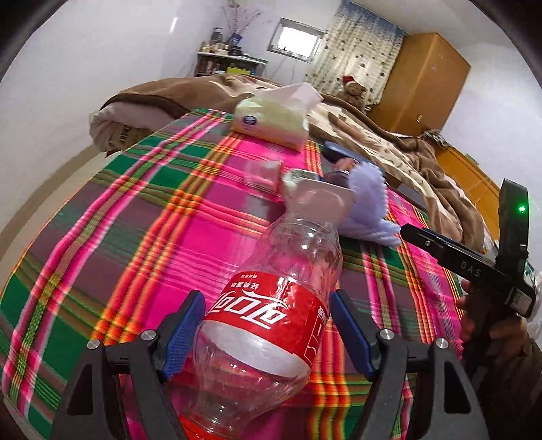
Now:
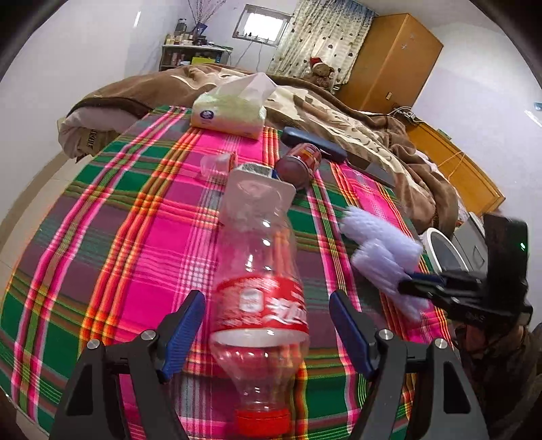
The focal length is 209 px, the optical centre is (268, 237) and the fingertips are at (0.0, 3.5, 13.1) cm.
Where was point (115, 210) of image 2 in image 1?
[147, 205]
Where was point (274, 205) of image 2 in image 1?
[329, 216]
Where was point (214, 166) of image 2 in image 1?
[259, 172]
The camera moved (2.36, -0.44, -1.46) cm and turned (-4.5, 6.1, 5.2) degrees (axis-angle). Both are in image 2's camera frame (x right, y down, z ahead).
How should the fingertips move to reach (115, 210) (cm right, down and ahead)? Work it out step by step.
Match in image 1: (147, 205)
Lens distortion: too large to triangulate
Depth ~ 16.8 cm
Right of the camera ~ -15.5 cm
Down from the camera ~ -2.8 cm
From the fingertips = (right, down, depth) - fingertips = (-15.5, -2.8, 16.8) - (0.0, 3.5, 13.1) = (-15.5, -6.3, 3.7) cm
Between the fingers? no
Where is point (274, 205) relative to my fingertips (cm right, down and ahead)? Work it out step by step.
Match in image 1: (329, 216)
Lens distortion: too large to triangulate
Depth ~ 18.1 cm
Right of the camera = (x - centre x) * depth / focal length = (274 - 268) * 18.1 / 209 = 0.5 cm
Down from the camera = (y - centre y) * depth / focal length = (205 - 237) * 18.1 / 209 = -2.8 cm
From the fingertips = (right, down, depth) - fingertips = (0.5, -2.8, 18.1) - (0.0, 3.5, 13.1) = (0.5, -6.3, 5.0) cm
Between the fingers? no
